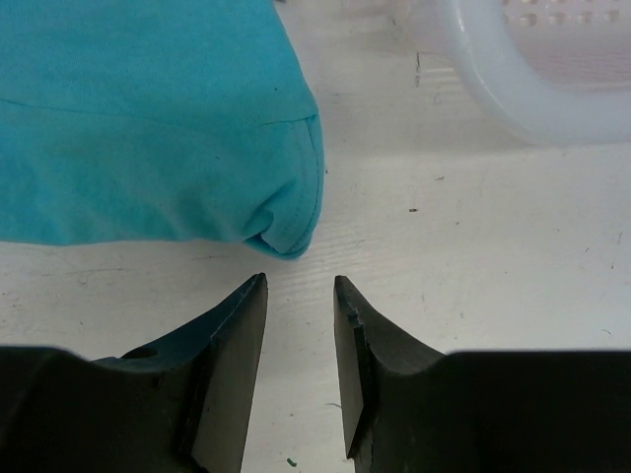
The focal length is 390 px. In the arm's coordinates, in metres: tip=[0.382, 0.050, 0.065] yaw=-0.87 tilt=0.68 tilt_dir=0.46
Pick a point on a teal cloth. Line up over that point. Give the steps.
Teal cloth: at (159, 118)
Going straight down, the gripper lands at: (286, 255)
Gap right in the image: about -0.054 m
Gap up in the image: about 0.064 m
Image right, in the arm's axes = (cos(yaw), sin(yaw)) = (cos(-0.87), sin(-0.87)) = (0.645, -0.764)
Image up, in the arm's axes = (-sin(yaw), cos(yaw)) = (0.764, 0.645)
Move = gap right * image right + gap up * image up = -0.054 * (0.645, -0.764) + 0.064 * (0.764, 0.645) = (0.014, 0.083) m
Goal = tip + move = (0.382, 0.050) + (0.014, 0.083) = (0.396, 0.133) m
Distance to move = sqrt(0.014^2 + 0.083^2) = 0.084 m
Already lined up (within 0.02 m)? 0.084 >= 0.02, so no
